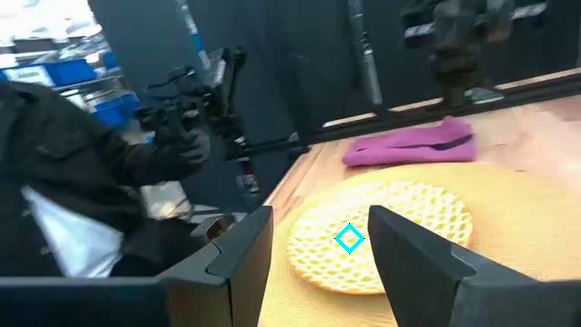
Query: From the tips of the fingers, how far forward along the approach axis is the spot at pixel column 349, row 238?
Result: Depth-wise, along the approach, the spot at pixel column 349, row 238 lies in front of the fingers by 8.6 inches.
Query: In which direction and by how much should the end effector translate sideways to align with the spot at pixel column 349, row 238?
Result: In the left-right direction, the spot at pixel column 349, row 238 is displaced from the claw by 2.5 inches to the right.
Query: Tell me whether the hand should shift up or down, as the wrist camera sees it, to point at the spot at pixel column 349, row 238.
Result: In the wrist camera frame, the gripper points at the spot at pixel column 349, row 238 by going down.
